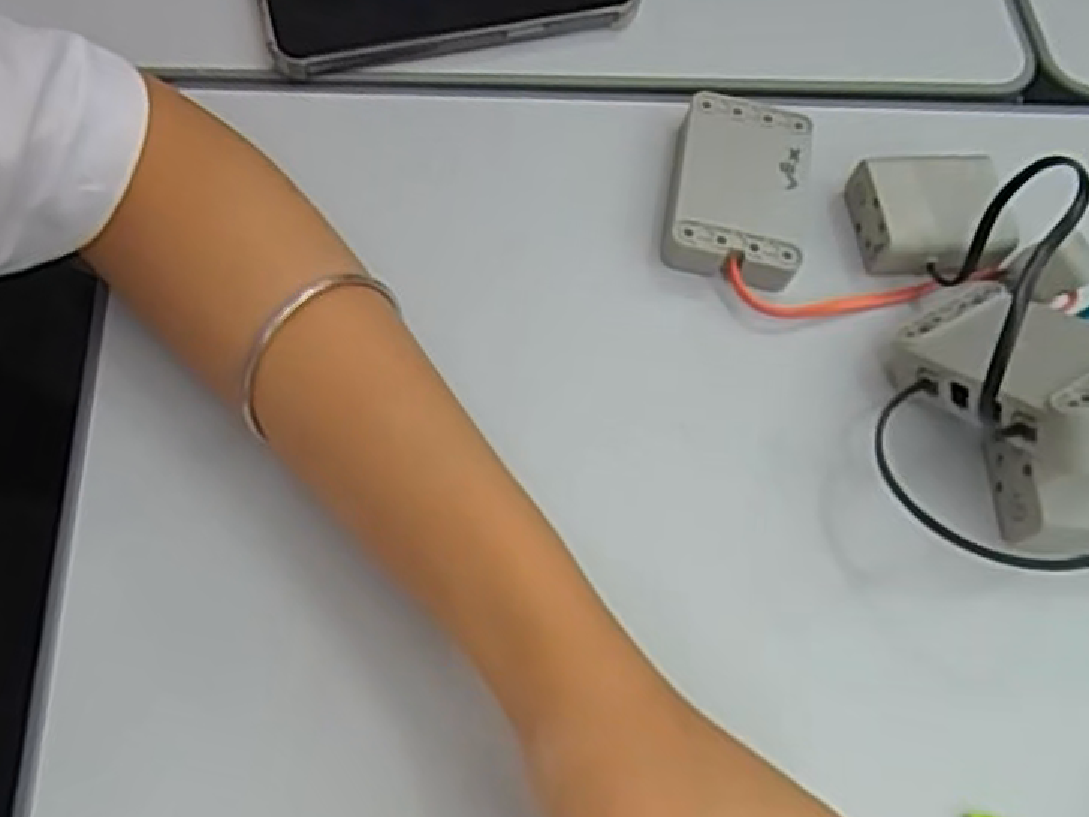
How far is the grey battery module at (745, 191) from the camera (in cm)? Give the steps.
Opposite edges: (739, 98), (711, 277)
True size ≈ 7.2 cm
Size in the image = √((739 - 711)² + (277 - 98)²) = 181 px
Focal length ≈ 1070 px
Depth = focal length × true size / size in the image = 1070 × 7.2 / 181 = 42.6 cm
